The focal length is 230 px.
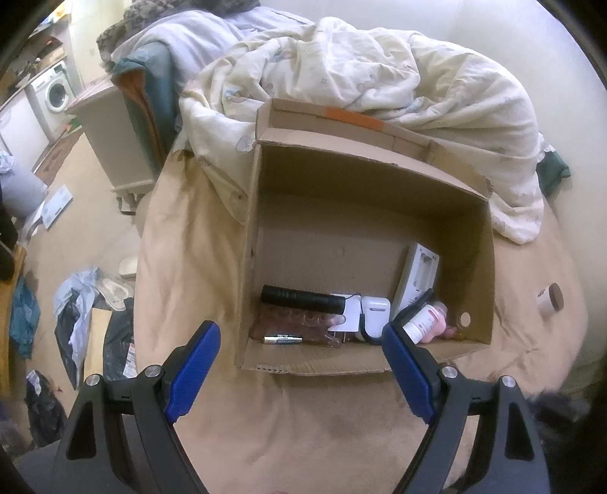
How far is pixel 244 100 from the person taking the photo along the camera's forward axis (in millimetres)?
292

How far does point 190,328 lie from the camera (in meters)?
0.246

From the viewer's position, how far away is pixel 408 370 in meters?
0.079

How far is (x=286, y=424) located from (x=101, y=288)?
81.7 centimetres

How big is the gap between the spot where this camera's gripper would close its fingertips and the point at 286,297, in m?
0.108

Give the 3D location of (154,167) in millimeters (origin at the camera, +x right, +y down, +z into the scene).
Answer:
(-325, -203, 418)

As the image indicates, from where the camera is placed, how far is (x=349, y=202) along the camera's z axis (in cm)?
29.6

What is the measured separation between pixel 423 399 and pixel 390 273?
24.5cm

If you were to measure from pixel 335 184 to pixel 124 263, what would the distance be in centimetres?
86.2

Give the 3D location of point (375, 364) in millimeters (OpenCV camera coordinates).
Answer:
(67, 95, 187)

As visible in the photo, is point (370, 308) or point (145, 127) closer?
point (370, 308)

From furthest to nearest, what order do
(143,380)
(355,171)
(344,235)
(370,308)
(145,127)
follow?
(145,127)
(344,235)
(370,308)
(355,171)
(143,380)

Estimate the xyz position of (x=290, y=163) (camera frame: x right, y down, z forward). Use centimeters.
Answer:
(-1.0, -9.1, 21.2)

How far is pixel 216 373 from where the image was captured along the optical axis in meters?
0.228

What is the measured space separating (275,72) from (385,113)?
0.681 feet

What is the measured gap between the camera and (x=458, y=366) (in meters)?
0.264

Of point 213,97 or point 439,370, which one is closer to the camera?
point 439,370

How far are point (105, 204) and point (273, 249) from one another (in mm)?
1137

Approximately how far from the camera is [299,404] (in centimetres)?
22.5

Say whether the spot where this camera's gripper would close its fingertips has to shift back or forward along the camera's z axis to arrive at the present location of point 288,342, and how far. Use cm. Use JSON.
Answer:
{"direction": "forward", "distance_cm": 11.0}

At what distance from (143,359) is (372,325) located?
285 millimetres

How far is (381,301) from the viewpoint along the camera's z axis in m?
0.270

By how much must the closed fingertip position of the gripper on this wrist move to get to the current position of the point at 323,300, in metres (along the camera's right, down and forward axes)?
(0.024, 0.008, 0.107)

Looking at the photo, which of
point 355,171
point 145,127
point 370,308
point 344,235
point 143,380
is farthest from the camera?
point 145,127

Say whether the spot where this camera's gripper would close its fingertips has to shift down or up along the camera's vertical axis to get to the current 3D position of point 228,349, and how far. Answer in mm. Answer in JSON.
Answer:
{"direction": "down", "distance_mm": 68}

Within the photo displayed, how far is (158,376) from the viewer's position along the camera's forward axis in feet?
0.215

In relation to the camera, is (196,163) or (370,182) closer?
(370,182)
